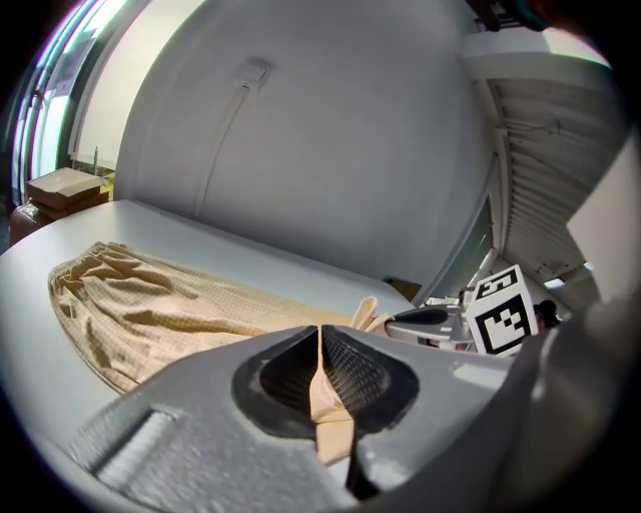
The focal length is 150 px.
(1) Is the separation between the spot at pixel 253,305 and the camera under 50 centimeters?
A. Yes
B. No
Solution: A
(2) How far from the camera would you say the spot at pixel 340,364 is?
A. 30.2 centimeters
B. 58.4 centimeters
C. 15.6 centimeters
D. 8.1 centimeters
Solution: D
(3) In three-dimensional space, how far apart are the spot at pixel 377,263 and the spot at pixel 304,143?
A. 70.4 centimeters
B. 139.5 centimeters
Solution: A
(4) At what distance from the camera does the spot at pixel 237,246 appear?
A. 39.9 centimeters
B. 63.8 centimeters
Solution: A
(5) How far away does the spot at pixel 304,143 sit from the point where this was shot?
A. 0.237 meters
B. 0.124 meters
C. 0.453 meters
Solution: C
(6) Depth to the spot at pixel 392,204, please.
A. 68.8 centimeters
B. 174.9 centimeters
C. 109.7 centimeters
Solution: A
